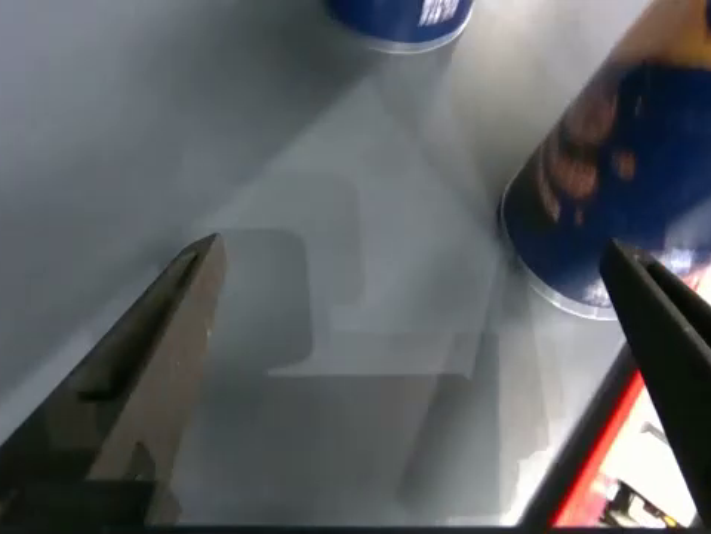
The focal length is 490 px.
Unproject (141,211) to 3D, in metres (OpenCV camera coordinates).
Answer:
(-0.068, -0.018, 0.159)

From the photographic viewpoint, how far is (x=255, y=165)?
16.8 cm

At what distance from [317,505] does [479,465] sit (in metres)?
0.045

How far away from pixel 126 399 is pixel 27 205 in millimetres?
113

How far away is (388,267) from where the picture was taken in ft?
0.509

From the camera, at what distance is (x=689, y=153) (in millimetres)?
93

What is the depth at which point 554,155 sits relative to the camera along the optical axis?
13.3cm

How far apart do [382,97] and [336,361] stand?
10.0cm

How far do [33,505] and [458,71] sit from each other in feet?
0.603

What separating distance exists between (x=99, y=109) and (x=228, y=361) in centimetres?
10.2

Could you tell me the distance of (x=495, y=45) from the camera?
0.196m

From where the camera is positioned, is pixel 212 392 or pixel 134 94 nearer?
pixel 212 392

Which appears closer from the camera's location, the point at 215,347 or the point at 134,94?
the point at 215,347

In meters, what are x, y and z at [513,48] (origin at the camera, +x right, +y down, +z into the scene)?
(0.064, -0.089, 0.196)

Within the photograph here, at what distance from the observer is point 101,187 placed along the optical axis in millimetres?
162

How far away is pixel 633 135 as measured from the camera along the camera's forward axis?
102 millimetres

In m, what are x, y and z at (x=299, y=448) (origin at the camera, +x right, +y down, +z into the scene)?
(-0.015, 0.050, 0.133)

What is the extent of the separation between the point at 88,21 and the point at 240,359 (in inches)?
5.70

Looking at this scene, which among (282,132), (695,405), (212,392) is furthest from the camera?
(282,132)

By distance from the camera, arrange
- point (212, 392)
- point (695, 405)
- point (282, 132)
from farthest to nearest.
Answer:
point (282, 132), point (212, 392), point (695, 405)

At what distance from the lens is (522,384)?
142 mm

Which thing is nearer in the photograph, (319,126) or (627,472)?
(627,472)

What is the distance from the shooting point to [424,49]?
0.632 feet
